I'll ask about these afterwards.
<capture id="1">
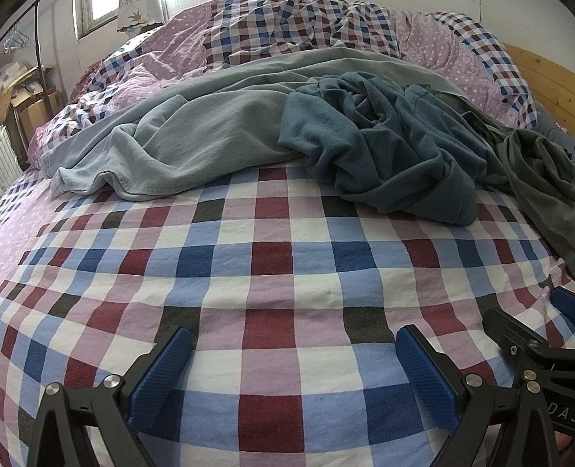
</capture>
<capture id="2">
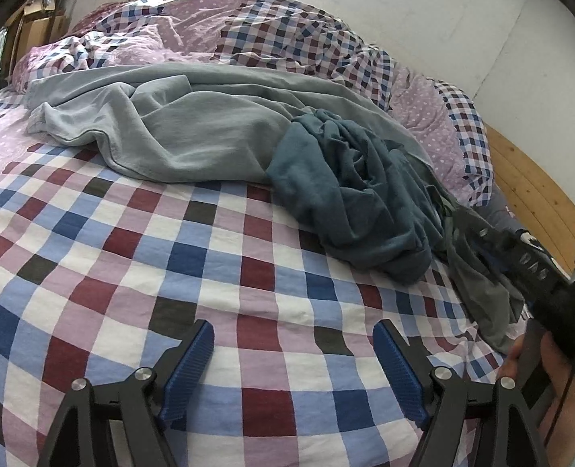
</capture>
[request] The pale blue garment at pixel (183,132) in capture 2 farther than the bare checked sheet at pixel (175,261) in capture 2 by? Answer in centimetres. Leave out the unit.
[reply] 7.7
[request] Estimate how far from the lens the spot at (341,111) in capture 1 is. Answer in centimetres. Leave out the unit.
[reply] 20.1
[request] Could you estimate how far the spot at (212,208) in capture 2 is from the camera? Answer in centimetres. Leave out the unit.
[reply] 20.0
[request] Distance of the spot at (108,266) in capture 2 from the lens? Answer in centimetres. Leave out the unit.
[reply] 12.5
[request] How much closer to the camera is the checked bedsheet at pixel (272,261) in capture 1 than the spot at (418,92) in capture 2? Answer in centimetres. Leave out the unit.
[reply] 52.4
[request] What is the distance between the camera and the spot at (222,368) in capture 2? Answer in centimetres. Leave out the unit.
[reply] 10.4
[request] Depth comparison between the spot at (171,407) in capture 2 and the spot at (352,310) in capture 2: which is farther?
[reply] spot at (352,310) in capture 2
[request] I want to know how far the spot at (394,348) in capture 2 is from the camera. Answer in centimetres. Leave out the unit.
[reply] 8.6
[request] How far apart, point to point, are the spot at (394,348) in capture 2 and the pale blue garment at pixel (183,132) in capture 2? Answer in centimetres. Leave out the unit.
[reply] 25.9
